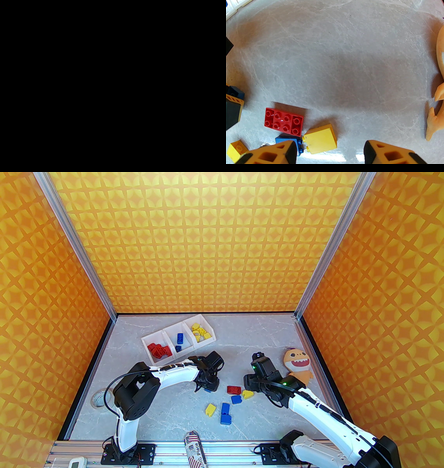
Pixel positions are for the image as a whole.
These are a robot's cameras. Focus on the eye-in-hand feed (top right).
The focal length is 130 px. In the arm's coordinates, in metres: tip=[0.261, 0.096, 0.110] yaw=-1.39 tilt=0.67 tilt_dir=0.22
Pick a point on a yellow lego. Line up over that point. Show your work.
Yellow lego: at (320, 138)
Going straight down, the gripper lands at: (330, 123)
Offset right in the image ≈ -0.014 m
Offset up in the image ≈ -0.018 m
Image right, in the arm's axes = (cos(yaw), sin(yaw)) = (cos(-1.39), sin(-1.39)) = (0.180, -0.984)
Image up, in the arm's axes = (-sin(yaw), cos(yaw)) = (0.984, 0.180)
Move = offset right · image right + offset up · image up = -0.014 · (0.180, -0.984) + (-0.018) · (0.984, 0.180) = (-0.020, 0.011) m
New position = tip + move = (0.261, 0.096) + (-0.020, 0.011) = (0.241, 0.107) m
Length of the move = √((-0.020)² + 0.011²) = 0.023 m
Lined up before the move (within 0.02 m)? 0.023 ≥ 0.02, so no
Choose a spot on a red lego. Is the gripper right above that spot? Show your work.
Red lego: at (283, 121)
Going straight down, the gripper lands at: (330, 123)
Offset right in the image ≈ -0.071 m
Offset up in the image ≈ 0.001 m
Image right, in the arm's axes = (cos(yaw), sin(yaw)) = (cos(-1.39), sin(-1.39)) = (0.180, -0.984)
Image up, in the arm's axes = (-sin(yaw), cos(yaw)) = (0.984, 0.180)
Move = offset right · image right + offset up · image up = -0.071 · (0.180, -0.984) + 0.001 · (0.984, 0.180) = (-0.012, 0.070) m
New position = tip + move = (0.261, 0.096) + (-0.012, 0.070) = (0.249, 0.166) m
Length of the move = √((-0.012)² + 0.070²) = 0.071 m
Lined up (within 0.02 m)? 0.071 ≥ 0.02, so no
